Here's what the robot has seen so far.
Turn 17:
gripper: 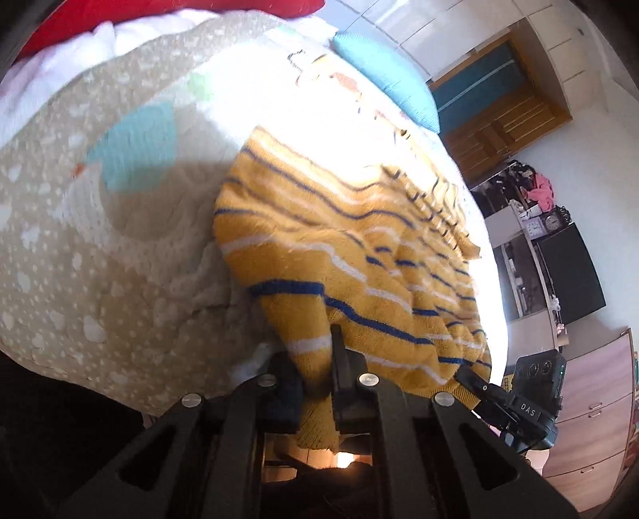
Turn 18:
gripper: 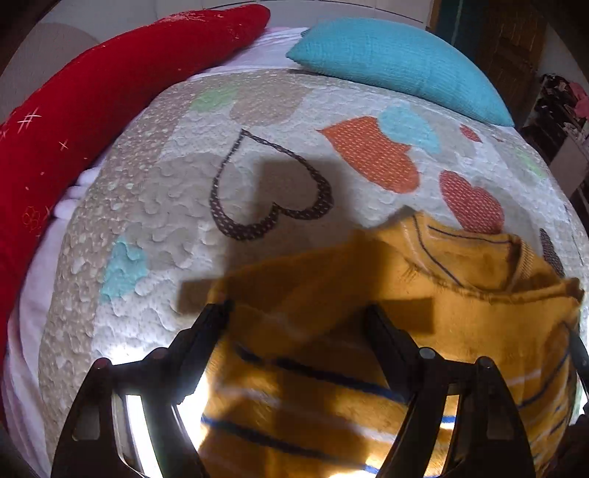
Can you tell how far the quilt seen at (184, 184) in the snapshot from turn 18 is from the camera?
About 18.0cm from the camera.
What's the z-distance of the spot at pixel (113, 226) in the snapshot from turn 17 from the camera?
The spot at pixel (113, 226) in the snapshot from turn 17 sits about 9.4cm away.
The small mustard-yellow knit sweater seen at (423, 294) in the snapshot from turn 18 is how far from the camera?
About 11.1cm from the camera.
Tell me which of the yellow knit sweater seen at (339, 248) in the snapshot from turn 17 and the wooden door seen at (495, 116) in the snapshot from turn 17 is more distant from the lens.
It would be the wooden door.
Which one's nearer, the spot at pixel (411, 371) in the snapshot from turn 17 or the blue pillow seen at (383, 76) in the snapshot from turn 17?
The spot at pixel (411, 371) in the snapshot from turn 17 is in front.
